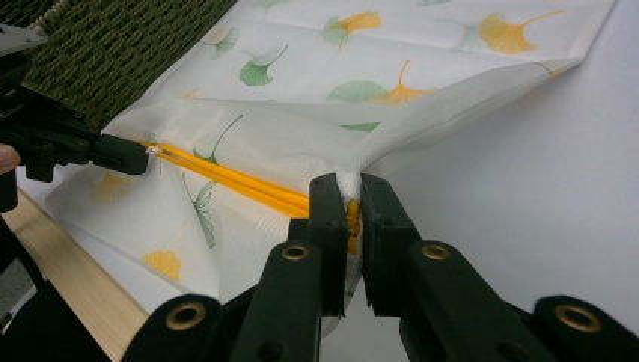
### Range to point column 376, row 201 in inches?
3.5 inches

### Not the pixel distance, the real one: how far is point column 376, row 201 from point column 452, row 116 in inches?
3.3 inches

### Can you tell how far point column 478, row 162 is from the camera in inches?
8.2 inches

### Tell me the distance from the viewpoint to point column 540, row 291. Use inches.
6.5 inches

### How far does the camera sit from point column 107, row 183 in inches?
12.9 inches

